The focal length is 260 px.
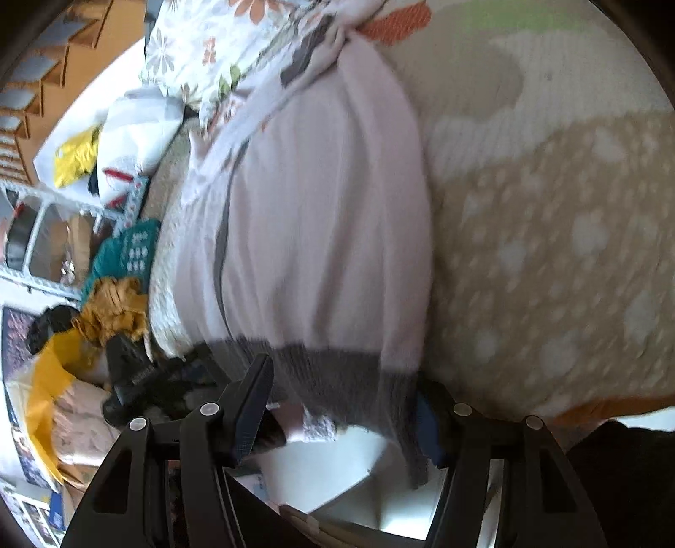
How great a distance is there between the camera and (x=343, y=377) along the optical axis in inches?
4.76

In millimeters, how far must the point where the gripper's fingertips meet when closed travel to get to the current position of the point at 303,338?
20

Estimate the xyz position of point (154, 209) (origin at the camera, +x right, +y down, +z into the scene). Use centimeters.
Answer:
(-57.8, -26.0, 66.4)

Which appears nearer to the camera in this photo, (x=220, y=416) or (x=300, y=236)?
(x=220, y=416)

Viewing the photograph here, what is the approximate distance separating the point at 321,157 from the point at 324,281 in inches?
2.96

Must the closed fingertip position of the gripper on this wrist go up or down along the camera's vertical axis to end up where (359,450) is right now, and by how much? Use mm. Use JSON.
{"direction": "down", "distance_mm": 287}

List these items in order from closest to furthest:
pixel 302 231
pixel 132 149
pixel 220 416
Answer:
pixel 220 416, pixel 302 231, pixel 132 149

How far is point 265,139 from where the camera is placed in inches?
7.87

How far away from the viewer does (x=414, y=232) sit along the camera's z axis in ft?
0.30

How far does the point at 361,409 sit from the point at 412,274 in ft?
0.24

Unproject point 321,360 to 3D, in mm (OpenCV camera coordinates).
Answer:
(-6, 35, 128)

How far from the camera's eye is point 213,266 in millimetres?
223

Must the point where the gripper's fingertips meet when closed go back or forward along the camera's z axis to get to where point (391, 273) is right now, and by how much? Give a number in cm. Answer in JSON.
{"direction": "back", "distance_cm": 3.6}

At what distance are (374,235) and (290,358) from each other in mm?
87

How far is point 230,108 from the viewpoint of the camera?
13.76 inches

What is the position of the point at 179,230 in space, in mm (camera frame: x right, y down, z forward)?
(-272, -105, 393)

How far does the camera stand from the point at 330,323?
0.12 metres

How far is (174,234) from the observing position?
0.43 m

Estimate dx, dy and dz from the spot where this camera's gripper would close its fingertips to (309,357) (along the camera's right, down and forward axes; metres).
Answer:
(-0.013, -0.001, 0.004)

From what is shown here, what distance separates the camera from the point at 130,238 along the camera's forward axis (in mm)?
617

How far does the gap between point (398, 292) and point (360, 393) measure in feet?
0.18

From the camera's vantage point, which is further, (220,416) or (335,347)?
(335,347)

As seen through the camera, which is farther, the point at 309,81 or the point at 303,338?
the point at 309,81

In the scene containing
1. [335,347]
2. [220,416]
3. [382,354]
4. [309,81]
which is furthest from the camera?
[309,81]

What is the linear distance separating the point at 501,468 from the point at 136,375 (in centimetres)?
33.1

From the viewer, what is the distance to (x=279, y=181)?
0.543 ft

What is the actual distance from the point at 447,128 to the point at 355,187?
0.169 ft
